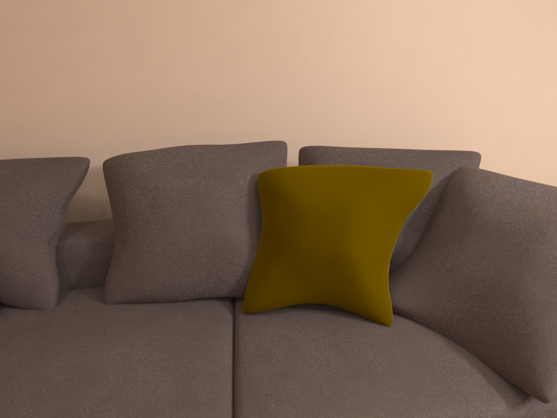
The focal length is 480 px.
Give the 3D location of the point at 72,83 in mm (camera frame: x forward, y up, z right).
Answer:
(2286, 594, -975)

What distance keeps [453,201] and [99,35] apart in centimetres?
172

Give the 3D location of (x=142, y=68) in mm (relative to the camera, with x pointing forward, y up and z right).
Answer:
(2292, 666, -647)

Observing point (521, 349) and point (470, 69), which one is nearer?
point (521, 349)

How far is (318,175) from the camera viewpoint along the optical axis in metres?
1.77

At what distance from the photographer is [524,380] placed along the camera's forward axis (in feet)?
4.18

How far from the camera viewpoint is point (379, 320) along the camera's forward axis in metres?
1.59

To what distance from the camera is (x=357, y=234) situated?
160 centimetres

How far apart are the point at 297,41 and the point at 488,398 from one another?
5.65 ft

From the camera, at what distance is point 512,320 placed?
1.35 m

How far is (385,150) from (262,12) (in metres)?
0.89

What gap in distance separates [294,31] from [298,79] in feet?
0.73

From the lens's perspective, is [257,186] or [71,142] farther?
[71,142]

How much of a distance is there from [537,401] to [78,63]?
2240 millimetres

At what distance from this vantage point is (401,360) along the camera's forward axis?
1437 millimetres

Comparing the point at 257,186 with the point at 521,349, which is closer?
the point at 521,349

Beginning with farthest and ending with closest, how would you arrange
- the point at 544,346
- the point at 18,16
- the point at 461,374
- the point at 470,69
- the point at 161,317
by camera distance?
1. the point at 470,69
2. the point at 18,16
3. the point at 161,317
4. the point at 461,374
5. the point at 544,346

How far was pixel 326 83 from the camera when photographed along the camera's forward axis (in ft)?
7.83

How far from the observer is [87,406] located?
4.37ft

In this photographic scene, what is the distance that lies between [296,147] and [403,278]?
1032mm

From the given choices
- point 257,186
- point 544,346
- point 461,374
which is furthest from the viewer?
point 257,186

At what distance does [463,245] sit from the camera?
5.11ft

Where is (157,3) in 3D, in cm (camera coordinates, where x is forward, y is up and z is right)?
(221, 94, -55)
